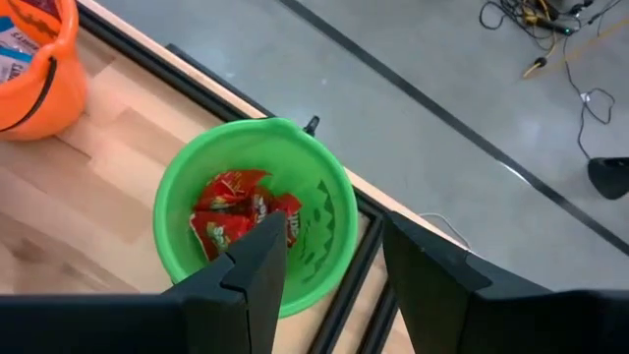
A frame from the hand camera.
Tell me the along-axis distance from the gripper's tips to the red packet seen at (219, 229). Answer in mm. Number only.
181
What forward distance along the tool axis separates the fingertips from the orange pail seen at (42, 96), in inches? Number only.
6.8
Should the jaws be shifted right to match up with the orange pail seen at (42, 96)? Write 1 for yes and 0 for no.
0
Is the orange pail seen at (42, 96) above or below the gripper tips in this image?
above
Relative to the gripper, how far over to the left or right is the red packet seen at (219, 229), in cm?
10.3 left
